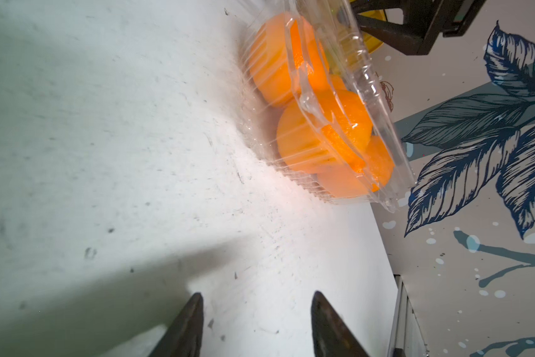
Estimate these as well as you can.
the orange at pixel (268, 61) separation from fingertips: 0.156 m
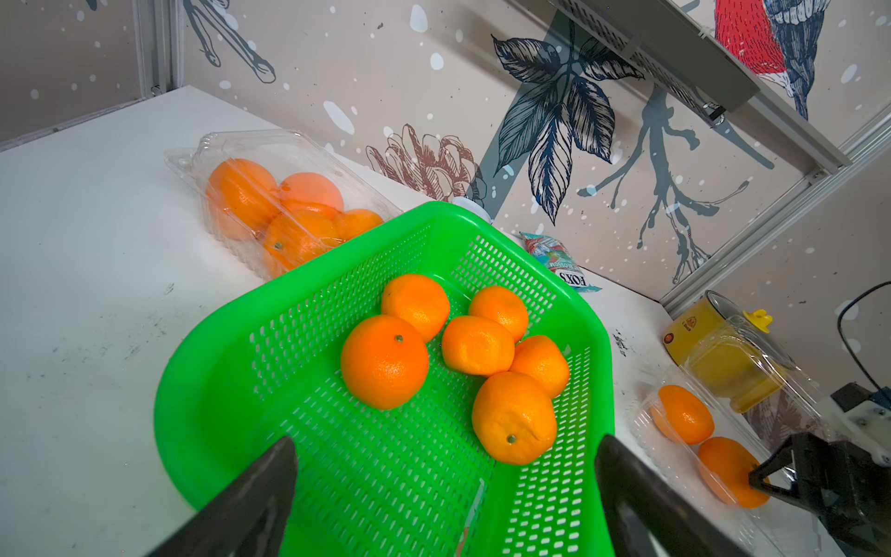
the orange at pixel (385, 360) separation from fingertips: 0.162 m
